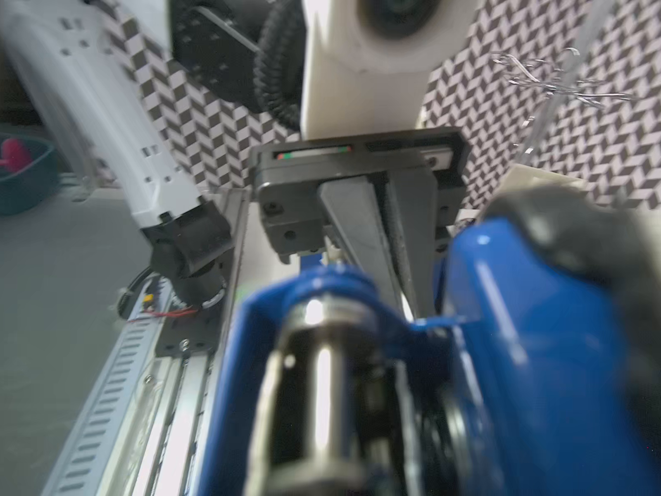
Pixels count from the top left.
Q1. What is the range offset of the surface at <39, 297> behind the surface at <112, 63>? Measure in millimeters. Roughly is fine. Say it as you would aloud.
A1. One hundred eight millimetres

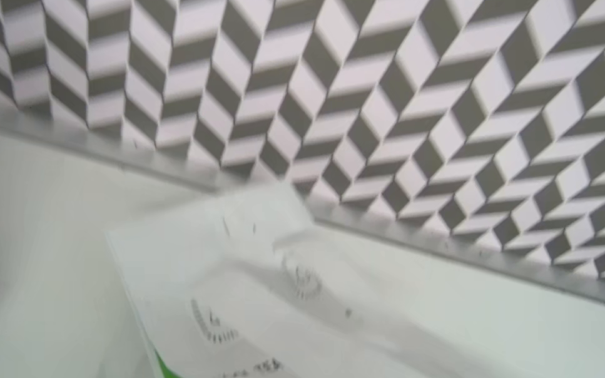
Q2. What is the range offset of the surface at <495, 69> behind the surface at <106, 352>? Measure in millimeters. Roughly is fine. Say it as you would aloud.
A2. Ninety-eight millimetres

